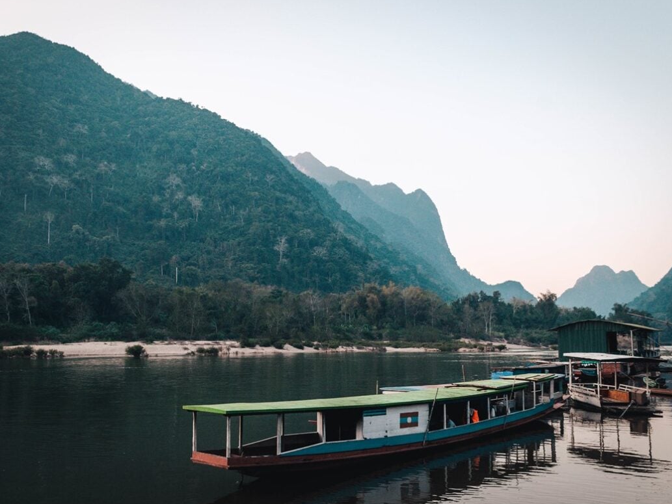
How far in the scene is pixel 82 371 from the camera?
73464mm

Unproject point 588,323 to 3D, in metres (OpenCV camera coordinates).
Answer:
(27.82, 7.91, 66.39)

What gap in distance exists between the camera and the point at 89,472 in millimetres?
28008

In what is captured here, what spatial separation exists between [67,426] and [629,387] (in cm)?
4359

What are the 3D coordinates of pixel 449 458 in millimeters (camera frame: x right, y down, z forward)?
(6014, 10911, 31735)

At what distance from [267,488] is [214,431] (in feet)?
43.5

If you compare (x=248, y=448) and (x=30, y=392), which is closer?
(x=248, y=448)

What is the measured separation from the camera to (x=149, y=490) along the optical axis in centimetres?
2528

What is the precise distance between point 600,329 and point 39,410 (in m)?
55.0

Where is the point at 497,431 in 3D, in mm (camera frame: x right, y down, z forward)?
(9991, 11091, 37087)

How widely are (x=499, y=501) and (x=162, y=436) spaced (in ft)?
69.2

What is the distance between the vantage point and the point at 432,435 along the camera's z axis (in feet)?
103

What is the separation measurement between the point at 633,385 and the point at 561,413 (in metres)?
15.6

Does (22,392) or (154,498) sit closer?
(154,498)

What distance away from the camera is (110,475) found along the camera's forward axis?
90.5ft

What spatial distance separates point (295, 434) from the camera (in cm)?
2826

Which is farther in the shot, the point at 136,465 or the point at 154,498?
the point at 136,465

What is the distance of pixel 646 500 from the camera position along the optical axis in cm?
2462

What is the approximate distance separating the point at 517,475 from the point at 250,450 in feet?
42.3

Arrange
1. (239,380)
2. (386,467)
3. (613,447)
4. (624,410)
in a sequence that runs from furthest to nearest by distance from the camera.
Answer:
(239,380), (624,410), (613,447), (386,467)

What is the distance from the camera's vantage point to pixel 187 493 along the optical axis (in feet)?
81.8

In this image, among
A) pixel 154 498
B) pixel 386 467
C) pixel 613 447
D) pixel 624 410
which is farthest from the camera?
pixel 624 410

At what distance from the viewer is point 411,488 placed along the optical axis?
85.7 ft
